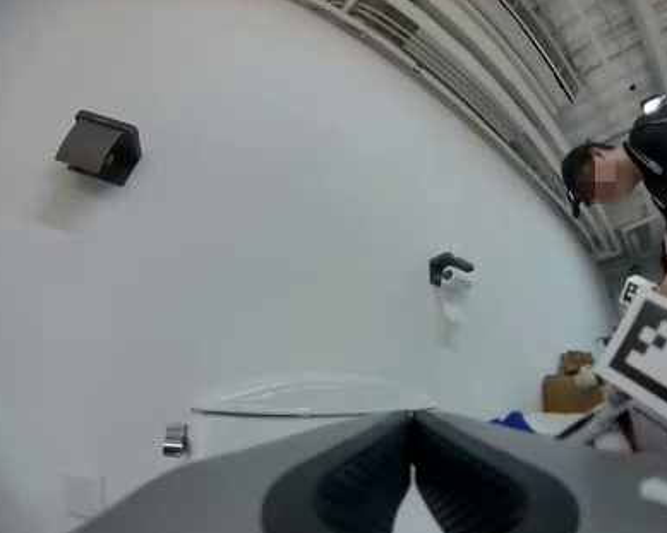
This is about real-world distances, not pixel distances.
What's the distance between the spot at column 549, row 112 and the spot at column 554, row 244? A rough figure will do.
About 1.18 meters
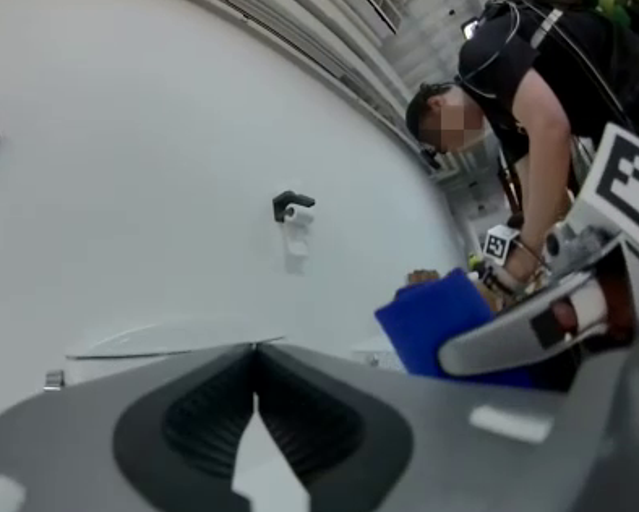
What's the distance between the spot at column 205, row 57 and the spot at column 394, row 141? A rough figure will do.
About 2.56 meters
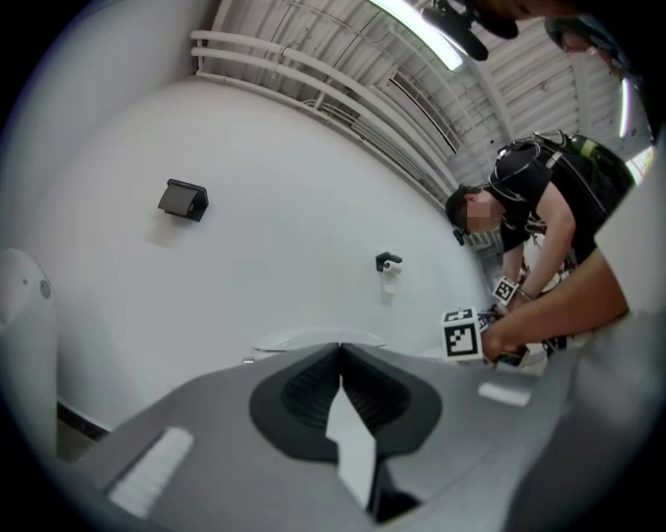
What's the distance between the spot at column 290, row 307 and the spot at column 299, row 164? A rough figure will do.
About 0.87 meters
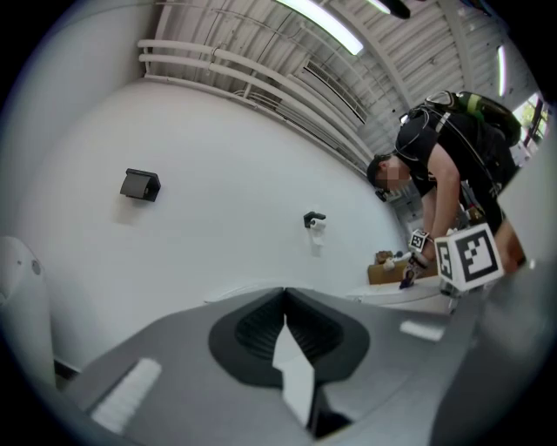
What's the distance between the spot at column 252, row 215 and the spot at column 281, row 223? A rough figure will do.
About 0.21 meters
